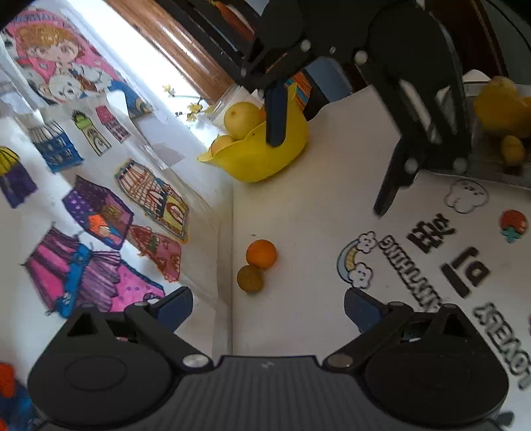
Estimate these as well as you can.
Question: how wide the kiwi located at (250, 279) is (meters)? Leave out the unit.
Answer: 0.028

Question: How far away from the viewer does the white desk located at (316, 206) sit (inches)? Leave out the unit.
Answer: 11.2

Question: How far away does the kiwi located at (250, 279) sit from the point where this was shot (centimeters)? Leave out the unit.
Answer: 24.3

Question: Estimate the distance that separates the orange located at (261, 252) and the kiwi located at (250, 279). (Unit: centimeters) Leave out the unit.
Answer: 3.2

